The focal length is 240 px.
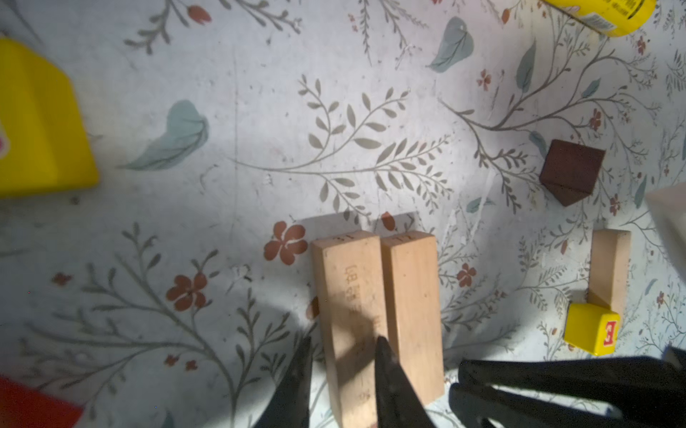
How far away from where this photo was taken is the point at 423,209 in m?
0.122

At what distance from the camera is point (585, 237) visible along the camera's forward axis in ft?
0.626

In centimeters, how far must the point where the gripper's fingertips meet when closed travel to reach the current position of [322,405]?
3.3

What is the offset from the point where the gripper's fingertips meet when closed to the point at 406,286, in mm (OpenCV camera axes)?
(28, -22, 9)

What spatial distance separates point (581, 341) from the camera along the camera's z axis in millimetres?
179

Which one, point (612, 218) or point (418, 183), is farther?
point (612, 218)

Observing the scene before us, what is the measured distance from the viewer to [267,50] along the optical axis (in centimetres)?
8.7

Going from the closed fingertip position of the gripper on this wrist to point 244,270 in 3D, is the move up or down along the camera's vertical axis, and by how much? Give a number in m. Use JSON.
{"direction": "up", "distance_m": 0.031}

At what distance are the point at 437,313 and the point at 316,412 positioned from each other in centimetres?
6.8

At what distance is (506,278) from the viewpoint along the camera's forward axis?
0.505ft

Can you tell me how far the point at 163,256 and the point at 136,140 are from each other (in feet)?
0.115

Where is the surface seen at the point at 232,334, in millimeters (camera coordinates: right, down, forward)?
(-42, 42, 90)

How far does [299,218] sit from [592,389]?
0.141 m

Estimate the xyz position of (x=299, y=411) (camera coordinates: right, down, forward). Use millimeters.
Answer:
(-12, 51, 67)

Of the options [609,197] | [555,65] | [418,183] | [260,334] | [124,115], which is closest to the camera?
[124,115]

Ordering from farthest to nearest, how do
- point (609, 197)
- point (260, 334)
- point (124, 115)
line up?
point (609, 197)
point (260, 334)
point (124, 115)

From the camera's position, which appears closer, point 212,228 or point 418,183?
point 212,228

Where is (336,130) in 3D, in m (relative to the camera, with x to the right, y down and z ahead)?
(-0.003, -0.033, 0.100)

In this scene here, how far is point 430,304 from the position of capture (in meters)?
0.110

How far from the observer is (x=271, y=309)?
95 mm

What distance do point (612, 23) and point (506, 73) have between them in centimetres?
8.9

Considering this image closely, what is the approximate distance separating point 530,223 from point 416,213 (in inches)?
3.81

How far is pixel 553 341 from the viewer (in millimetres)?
184

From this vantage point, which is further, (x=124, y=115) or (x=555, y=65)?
(x=555, y=65)

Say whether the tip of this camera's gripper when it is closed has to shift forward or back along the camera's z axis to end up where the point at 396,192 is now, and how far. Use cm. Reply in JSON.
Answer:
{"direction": "forward", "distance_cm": 2.1}

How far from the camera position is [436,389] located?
11.6 centimetres
